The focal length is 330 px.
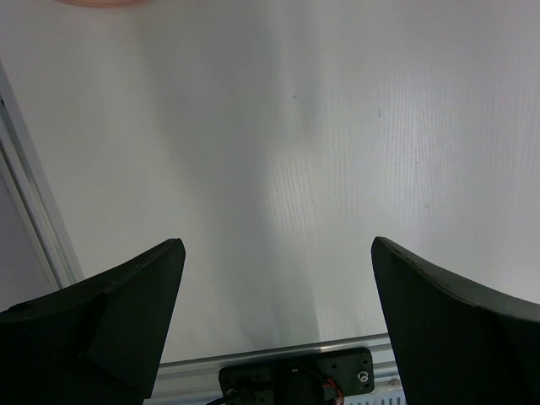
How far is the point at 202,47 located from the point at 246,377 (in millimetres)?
393

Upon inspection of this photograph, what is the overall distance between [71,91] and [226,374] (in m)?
0.37

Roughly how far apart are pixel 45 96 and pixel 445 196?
16.54 inches

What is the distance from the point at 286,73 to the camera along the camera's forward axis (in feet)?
1.02

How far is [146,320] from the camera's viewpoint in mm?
107

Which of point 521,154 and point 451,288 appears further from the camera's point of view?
point 521,154

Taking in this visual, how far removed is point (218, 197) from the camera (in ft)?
1.15

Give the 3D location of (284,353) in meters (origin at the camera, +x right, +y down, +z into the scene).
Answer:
(0.014, 0.194, 0.423)

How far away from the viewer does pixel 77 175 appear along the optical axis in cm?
34.0

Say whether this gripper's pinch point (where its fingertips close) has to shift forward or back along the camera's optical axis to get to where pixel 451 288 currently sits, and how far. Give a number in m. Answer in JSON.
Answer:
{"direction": "back", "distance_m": 0.064}

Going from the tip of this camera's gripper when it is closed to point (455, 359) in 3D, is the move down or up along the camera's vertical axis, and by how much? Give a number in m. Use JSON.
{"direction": "down", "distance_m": 0.019}

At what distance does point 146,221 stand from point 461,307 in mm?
337

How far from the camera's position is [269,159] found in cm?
33.9

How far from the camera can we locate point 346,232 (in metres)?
0.37

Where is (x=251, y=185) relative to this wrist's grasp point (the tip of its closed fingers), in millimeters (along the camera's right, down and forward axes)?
(-25, -38, 199)

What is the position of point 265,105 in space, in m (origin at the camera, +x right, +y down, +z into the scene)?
(-0.009, -0.095, 0.321)

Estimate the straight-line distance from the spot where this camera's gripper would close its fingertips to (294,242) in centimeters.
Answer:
22.5

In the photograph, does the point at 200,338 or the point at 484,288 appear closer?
the point at 484,288

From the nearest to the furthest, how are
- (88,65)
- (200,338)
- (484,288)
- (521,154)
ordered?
1. (484,288)
2. (88,65)
3. (521,154)
4. (200,338)

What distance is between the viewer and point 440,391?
8.6cm

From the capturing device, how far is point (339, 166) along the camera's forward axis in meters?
0.34

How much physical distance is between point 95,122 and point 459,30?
1.175 ft

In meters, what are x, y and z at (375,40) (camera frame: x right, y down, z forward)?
(0.094, -0.152, 0.304)

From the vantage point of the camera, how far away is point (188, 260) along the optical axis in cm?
37.6

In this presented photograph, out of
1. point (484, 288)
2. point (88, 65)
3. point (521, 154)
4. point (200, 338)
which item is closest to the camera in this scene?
point (484, 288)

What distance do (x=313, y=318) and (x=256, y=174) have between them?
0.20 metres

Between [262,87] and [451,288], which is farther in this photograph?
[262,87]
